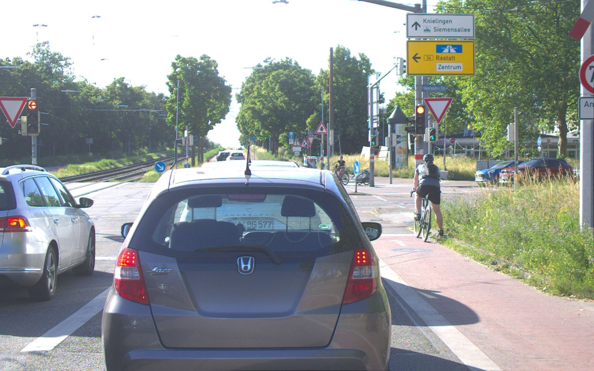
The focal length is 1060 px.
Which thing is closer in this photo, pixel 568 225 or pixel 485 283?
pixel 485 283

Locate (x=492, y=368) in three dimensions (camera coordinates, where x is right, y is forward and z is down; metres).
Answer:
(1.51, 8.12, 1.42)

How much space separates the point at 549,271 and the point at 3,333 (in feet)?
24.0

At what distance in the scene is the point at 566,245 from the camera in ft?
43.9

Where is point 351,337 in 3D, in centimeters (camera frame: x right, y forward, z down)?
(31, 576, 84)

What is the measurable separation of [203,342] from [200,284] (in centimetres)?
40

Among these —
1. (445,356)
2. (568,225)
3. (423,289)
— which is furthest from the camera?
(568,225)

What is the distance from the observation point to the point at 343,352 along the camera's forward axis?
5741 mm

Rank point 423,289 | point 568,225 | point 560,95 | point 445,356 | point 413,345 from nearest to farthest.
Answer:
point 445,356 → point 413,345 → point 423,289 → point 568,225 → point 560,95

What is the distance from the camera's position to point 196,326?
5742 millimetres

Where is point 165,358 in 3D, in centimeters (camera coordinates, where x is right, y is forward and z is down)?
(-70, 576, 95)

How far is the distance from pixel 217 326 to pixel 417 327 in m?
4.75

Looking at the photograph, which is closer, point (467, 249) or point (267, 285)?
point (267, 285)

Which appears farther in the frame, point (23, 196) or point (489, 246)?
point (489, 246)

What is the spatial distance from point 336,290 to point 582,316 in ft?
19.9

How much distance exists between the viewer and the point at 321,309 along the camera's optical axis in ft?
19.0

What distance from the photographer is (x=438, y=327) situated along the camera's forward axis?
401 inches

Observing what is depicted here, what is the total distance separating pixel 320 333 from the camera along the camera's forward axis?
5740mm

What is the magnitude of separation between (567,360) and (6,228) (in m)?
5.81

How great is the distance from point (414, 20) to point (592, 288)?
18002 millimetres

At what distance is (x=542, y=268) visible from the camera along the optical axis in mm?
14303

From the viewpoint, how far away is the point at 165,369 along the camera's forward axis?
572 cm

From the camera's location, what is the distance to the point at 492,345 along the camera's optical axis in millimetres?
9158
